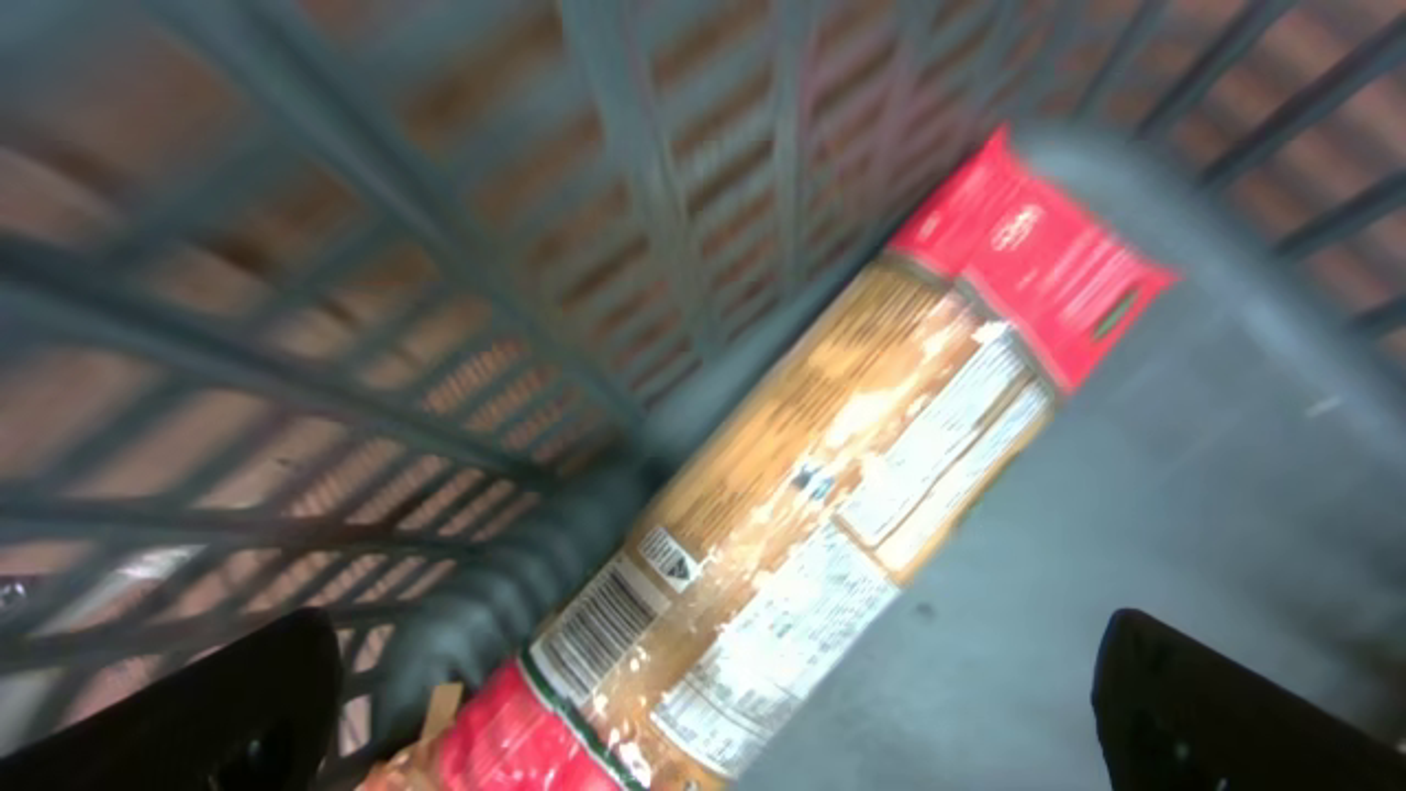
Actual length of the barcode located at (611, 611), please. Approx. 4.3 centimeters.
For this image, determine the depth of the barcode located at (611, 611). Approx. 22.3 centimeters.
